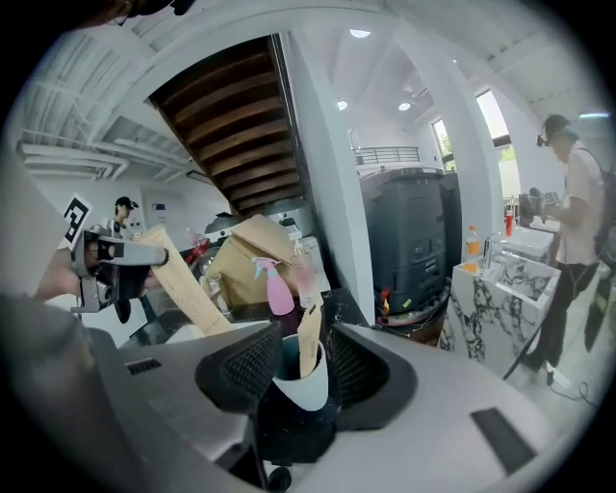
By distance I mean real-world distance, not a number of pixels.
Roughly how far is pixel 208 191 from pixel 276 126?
2.226m

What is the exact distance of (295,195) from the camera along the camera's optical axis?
2.323m

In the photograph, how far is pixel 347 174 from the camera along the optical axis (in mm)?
669

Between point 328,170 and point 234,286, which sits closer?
point 234,286

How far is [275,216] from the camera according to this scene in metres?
1.488

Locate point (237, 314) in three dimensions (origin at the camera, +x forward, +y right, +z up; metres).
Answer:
(0.534, -0.297, -0.272)

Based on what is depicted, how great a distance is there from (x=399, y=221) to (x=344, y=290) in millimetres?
566

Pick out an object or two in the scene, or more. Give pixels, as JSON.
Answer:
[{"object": "cup", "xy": [305, 387]}]

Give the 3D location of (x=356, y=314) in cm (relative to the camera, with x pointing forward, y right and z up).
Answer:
(40.0, 14.2, -19.7)

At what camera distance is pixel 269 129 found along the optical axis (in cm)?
134.4

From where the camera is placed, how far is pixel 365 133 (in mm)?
3731

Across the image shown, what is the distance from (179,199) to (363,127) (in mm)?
5332

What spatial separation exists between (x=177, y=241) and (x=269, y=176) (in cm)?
207.5

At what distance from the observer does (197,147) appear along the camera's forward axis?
50.64 inches

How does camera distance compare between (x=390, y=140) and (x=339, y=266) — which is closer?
(x=339, y=266)

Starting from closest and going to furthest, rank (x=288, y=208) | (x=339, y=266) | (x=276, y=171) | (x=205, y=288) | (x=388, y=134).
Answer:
(x=205, y=288), (x=339, y=266), (x=288, y=208), (x=276, y=171), (x=388, y=134)

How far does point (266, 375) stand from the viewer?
7.7 cm

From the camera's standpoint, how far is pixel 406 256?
2.633ft
